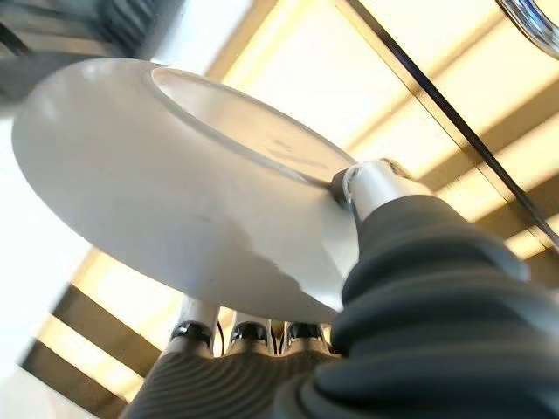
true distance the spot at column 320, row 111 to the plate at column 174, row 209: 0.439m
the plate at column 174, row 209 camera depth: 0.078m
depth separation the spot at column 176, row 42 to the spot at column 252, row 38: 0.097m
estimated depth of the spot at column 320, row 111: 0.466m
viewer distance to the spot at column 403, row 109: 0.446m
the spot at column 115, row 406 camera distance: 1.090m
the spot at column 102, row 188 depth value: 0.076m
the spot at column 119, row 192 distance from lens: 0.077m
